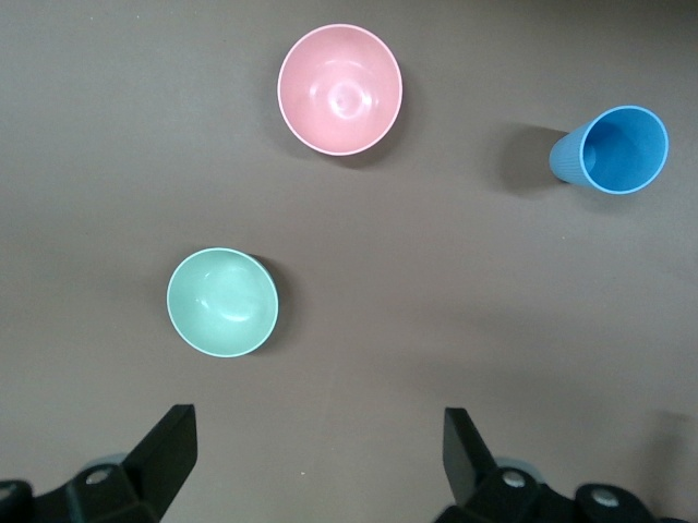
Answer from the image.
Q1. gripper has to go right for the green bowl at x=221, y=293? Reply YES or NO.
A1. NO

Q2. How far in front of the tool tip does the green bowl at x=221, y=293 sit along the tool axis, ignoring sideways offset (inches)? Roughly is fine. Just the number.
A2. 15

